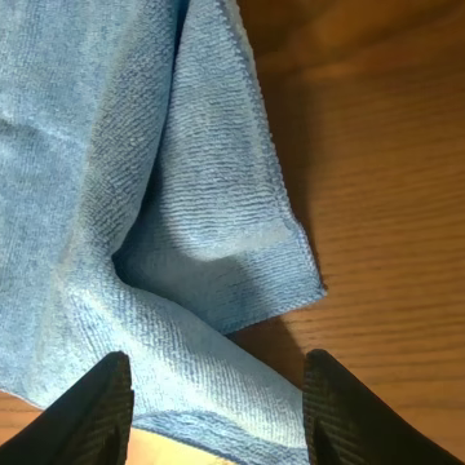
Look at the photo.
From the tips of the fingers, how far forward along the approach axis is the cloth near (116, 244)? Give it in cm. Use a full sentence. Moving straight along its axis, the tool tip reaches the level of the cloth near (116, 244) after 9.4 centimeters.
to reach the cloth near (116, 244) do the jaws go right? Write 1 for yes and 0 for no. 0
